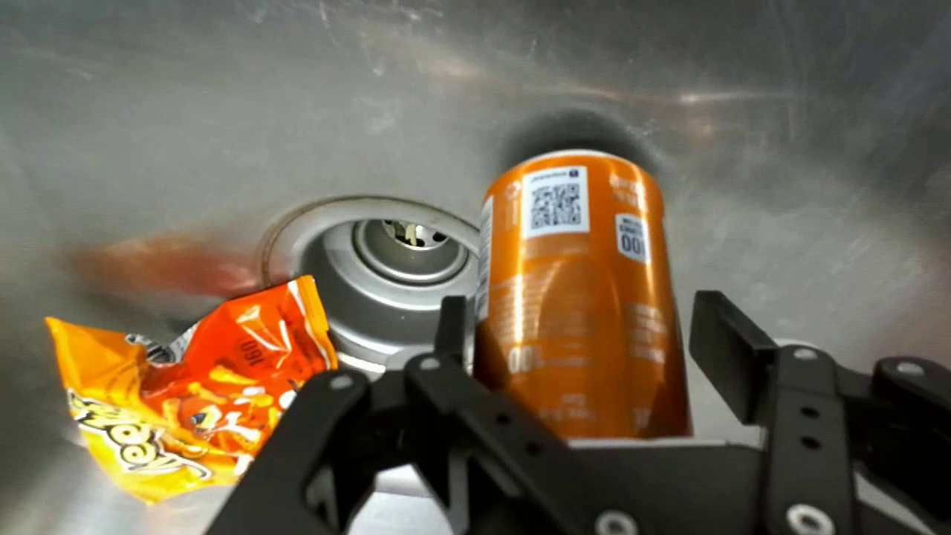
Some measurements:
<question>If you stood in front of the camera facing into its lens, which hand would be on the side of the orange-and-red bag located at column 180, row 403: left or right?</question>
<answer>right</answer>
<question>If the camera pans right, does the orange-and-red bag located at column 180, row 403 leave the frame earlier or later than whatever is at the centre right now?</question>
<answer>earlier</answer>
